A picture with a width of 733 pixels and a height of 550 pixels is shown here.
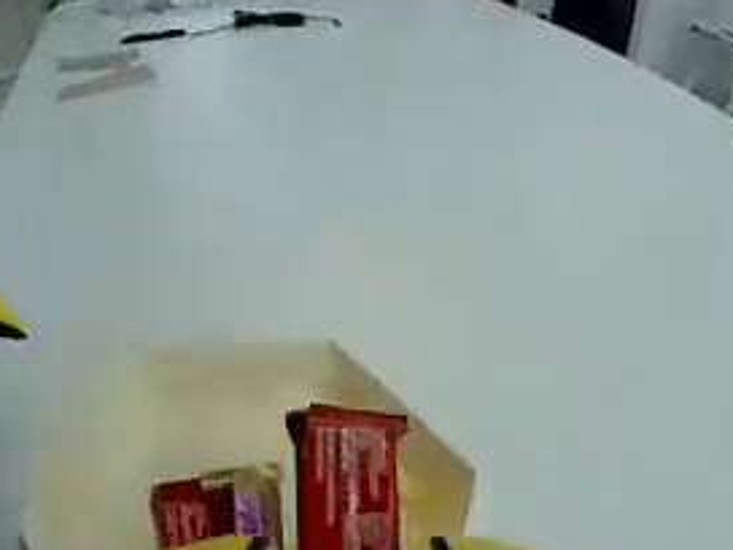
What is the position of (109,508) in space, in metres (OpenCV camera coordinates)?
(-0.131, 0.119, 0.252)

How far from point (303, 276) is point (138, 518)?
0.220 meters

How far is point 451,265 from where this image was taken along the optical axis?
1.456ft

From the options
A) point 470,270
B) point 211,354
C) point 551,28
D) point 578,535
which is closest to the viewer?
point 578,535

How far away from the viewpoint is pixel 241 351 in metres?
0.309

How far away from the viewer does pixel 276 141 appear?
1.959 ft

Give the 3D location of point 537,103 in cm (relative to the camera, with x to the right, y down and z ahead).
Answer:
(24.6, -24.6, 76.5)

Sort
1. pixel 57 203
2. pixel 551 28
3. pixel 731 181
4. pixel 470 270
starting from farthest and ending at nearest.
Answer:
pixel 551 28, pixel 731 181, pixel 57 203, pixel 470 270

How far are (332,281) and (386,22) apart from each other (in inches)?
33.52

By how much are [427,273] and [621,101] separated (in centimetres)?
61.8

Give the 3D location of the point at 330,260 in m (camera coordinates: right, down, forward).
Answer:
(-0.028, -0.011, 0.437)

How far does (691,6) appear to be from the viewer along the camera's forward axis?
2.310 metres

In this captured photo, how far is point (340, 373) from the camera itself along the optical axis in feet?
1.032

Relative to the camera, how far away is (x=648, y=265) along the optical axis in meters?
0.468

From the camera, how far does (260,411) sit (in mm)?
312

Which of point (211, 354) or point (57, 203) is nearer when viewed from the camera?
point (211, 354)

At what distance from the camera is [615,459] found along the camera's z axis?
0.306m

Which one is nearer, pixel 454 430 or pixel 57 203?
pixel 454 430

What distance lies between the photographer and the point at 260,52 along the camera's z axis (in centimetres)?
87.0

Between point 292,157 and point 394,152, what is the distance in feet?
0.357

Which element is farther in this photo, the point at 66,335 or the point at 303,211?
the point at 303,211

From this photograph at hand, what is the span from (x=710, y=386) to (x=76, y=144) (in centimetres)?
66.9

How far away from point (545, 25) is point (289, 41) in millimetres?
684
